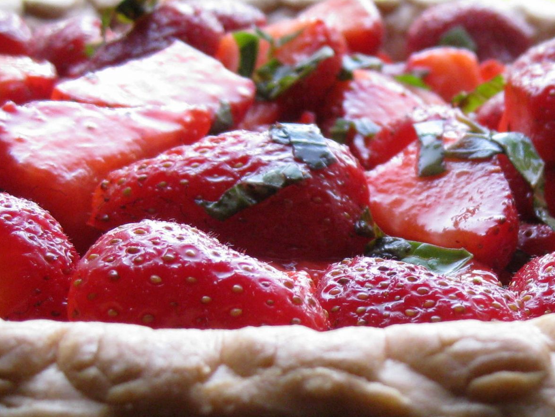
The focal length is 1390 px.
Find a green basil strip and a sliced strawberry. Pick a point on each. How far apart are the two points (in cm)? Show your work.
Green basil strip: at (254, 189), depth ≈ 20.6 cm
Sliced strawberry: at (251, 193), depth ≈ 20.6 cm
Offset in the image plane ≈ 0.1 cm
Depth offset = 20.6 - 20.6 = 0.0 cm
Distance = sqrt(offset in the image plane^2 + depth offset^2) = sqrt(0.1^2 + 0.0^2) = 0.1 cm
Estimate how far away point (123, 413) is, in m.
0.160
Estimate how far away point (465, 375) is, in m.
0.163
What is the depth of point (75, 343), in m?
0.164
